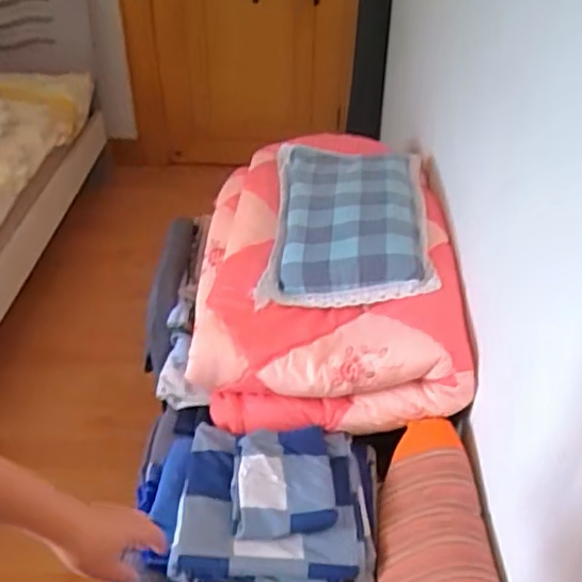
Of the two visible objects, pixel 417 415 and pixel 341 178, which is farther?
pixel 341 178

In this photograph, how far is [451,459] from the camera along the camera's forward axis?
1.078m

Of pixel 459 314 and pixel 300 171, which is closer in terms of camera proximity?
pixel 459 314

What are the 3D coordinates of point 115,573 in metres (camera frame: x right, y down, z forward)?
(-0.154, 0.250, 0.587)

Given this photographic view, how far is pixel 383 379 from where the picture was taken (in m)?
1.149

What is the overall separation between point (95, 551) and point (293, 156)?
1218 millimetres

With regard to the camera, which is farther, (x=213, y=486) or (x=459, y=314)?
(x=459, y=314)

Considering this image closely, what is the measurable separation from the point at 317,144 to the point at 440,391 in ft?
2.745

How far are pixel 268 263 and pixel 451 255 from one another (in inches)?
14.45

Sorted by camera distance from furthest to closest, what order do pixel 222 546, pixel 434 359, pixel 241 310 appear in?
pixel 241 310 → pixel 434 359 → pixel 222 546

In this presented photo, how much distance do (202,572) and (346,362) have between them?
1.356 ft

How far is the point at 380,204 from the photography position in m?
1.399

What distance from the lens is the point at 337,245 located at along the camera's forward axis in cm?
131.2

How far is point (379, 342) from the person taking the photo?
3.749 feet

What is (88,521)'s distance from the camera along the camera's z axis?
56.8 cm

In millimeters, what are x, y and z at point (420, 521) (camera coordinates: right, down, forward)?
(204, 364, 1024)

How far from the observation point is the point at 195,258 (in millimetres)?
1562

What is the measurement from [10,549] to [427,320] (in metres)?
1.059

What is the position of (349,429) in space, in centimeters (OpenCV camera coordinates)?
(10.8, 25.5, 120.5)

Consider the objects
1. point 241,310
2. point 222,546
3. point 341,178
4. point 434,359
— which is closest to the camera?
point 222,546

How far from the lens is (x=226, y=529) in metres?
1.021

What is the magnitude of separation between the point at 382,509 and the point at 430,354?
10.67 inches

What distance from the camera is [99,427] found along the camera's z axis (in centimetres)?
201.7
